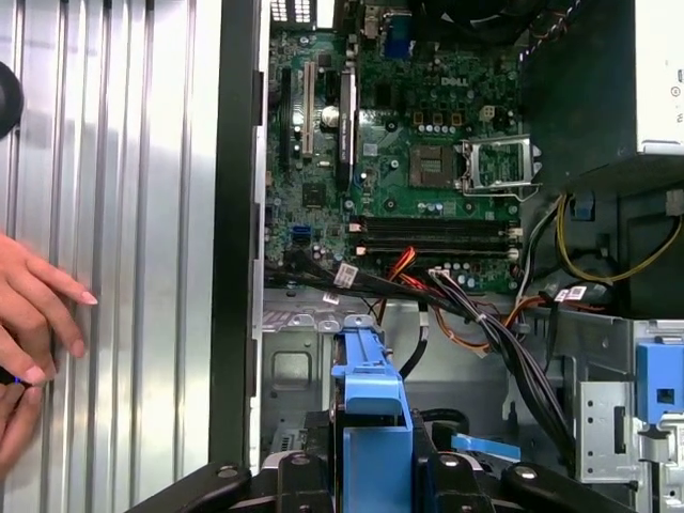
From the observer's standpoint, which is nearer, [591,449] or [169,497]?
[169,497]

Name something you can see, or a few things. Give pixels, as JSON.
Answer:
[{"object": "cables", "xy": [470, 310]}]

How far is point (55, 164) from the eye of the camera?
15.56 inches

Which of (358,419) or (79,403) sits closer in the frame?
(358,419)

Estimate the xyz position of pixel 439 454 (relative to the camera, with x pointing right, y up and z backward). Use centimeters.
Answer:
(2.7, -5.2, -11.2)

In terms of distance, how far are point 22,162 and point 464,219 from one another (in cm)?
41.7

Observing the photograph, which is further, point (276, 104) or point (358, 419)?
point (276, 104)

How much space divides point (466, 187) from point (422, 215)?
0.049 m

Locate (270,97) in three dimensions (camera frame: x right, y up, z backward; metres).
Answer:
(-0.063, 0.149, -0.386)

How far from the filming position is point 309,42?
1.304 feet

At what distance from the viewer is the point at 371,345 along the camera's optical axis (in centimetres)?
18.5

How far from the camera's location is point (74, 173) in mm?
396

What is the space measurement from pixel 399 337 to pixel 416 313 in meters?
0.028

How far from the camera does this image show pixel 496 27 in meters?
0.342

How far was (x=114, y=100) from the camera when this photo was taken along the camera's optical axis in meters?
0.401

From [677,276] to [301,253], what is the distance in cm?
30.9

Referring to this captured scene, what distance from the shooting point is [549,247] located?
16.22 inches

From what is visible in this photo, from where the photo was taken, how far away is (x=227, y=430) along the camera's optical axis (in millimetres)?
226
